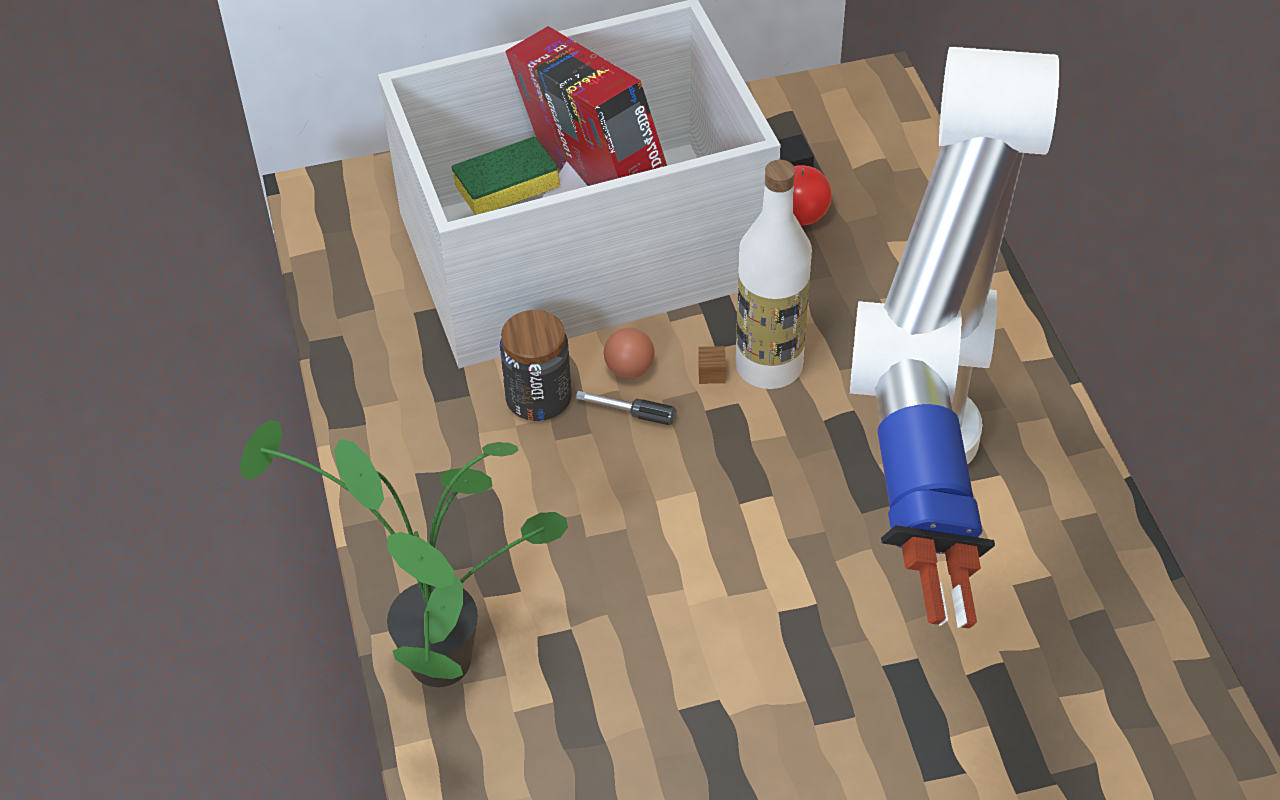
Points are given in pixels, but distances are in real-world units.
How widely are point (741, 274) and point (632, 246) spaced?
14.5cm

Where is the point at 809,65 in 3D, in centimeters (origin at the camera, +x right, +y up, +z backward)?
(24.8, 49.0, -281.2)

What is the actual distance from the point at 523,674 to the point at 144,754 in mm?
891

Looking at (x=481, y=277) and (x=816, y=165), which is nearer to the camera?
(x=481, y=277)

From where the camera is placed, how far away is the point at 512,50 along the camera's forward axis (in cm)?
216.4

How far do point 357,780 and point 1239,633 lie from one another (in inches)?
48.40

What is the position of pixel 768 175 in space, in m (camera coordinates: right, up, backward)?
(0.129, 0.225, -1.923)

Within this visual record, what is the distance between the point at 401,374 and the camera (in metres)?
2.160

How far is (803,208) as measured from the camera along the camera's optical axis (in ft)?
7.379

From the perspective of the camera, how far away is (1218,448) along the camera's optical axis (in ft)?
9.438

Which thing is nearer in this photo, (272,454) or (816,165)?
(272,454)

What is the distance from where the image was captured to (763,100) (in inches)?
95.80

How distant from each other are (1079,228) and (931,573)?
1769 mm

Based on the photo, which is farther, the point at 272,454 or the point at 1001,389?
the point at 1001,389

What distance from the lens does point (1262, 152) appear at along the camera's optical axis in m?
3.270

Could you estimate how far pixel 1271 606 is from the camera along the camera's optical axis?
2701 millimetres

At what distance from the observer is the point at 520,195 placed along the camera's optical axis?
216.5cm
